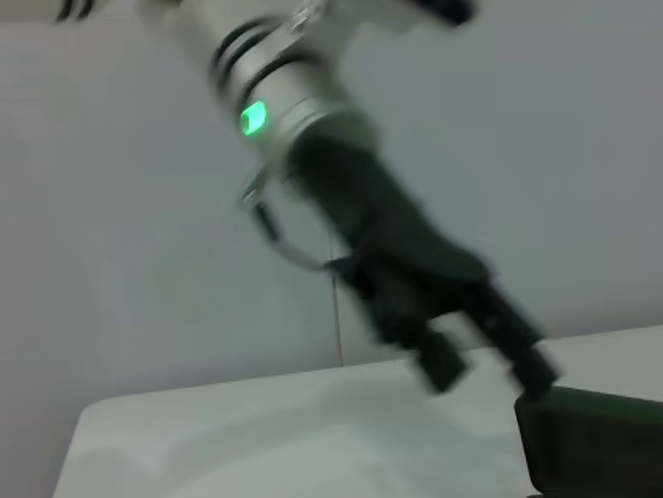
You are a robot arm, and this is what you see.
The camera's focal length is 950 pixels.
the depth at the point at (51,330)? 28 in
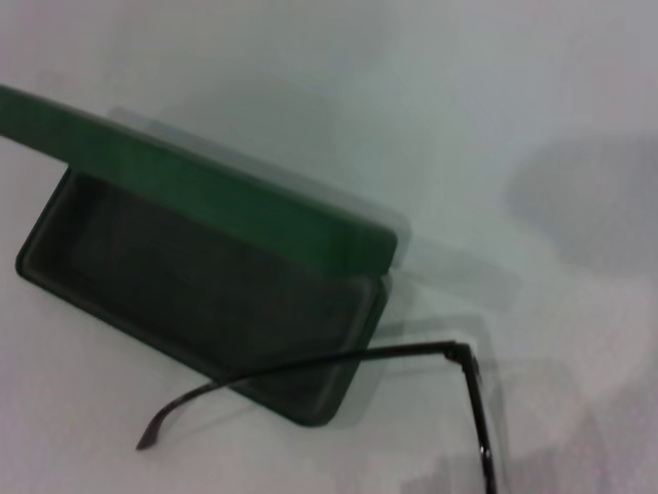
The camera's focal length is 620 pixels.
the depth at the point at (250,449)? 10 in
